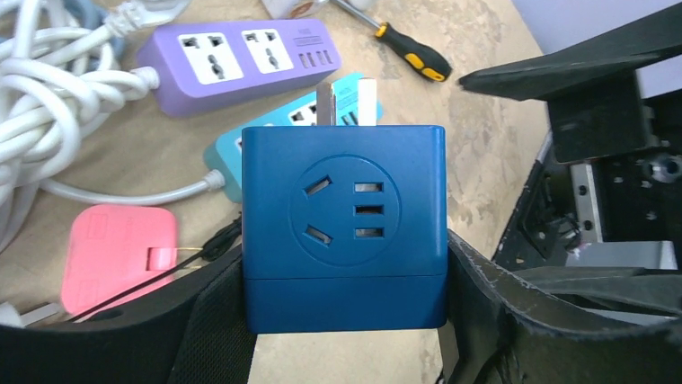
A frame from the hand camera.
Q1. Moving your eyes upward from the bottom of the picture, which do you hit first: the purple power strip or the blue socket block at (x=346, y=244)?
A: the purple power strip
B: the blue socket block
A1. B

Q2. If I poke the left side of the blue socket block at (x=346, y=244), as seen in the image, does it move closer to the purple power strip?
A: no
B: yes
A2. A

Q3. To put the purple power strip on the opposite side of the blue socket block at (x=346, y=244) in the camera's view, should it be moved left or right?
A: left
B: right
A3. B

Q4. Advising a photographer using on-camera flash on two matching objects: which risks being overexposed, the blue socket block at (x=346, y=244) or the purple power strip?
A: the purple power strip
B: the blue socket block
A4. B

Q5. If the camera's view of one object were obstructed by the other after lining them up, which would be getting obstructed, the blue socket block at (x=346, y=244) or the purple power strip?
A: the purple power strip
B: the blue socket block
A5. A

